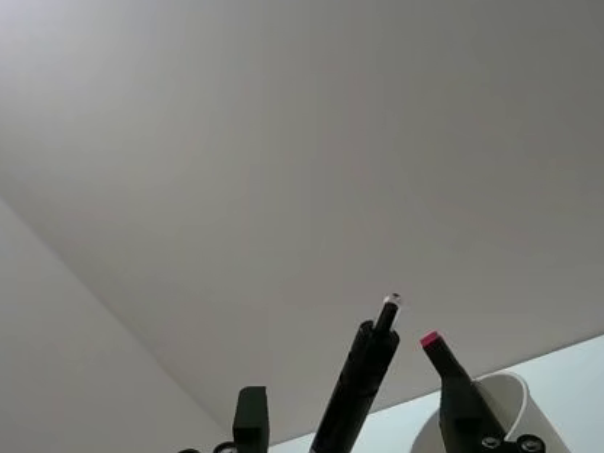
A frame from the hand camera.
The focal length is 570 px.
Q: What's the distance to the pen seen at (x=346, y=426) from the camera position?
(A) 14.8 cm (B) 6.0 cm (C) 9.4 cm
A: A
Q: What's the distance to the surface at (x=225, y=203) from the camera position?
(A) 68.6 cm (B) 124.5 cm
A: A
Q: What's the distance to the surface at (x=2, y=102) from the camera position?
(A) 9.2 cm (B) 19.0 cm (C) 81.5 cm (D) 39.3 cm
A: C
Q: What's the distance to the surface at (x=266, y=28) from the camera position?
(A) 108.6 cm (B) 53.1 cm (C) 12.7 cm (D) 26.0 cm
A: B
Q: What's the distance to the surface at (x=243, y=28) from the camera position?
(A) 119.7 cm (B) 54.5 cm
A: B
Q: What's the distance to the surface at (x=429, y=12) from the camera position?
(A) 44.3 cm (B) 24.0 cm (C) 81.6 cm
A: A
